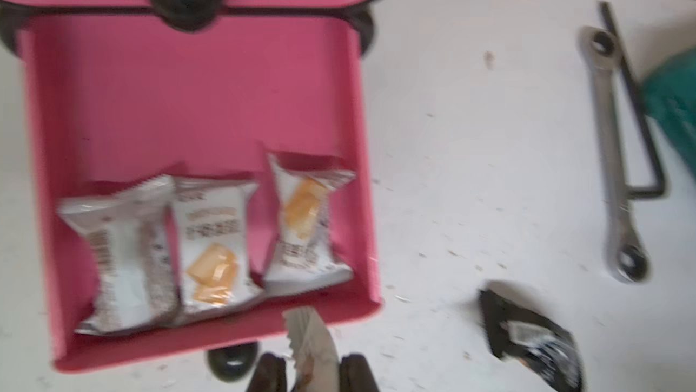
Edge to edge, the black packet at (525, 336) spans 3.3 centimetres.
